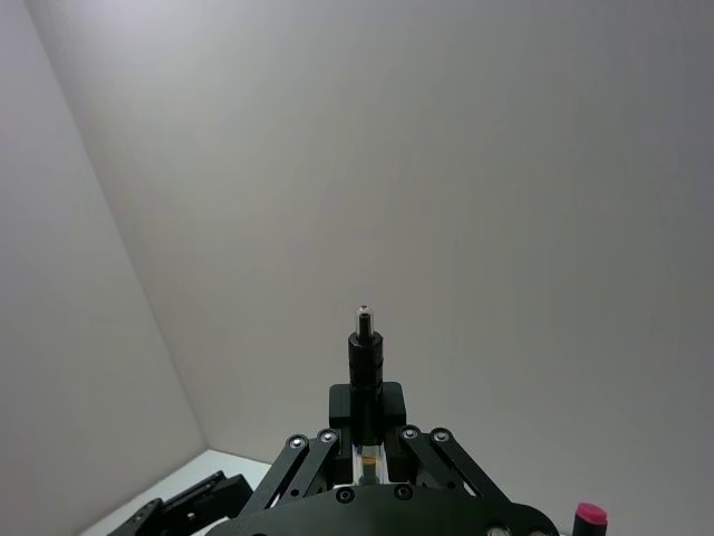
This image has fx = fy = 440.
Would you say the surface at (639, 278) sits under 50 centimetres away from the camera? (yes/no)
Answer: yes
